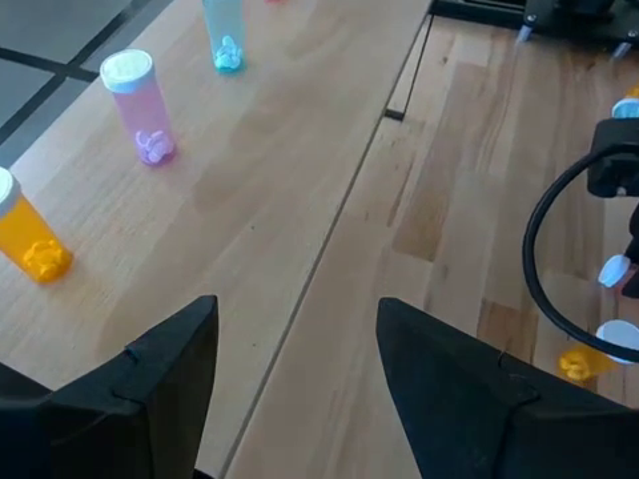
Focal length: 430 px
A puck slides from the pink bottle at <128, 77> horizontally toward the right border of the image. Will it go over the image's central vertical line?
yes
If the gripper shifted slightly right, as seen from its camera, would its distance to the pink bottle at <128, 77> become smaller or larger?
larger
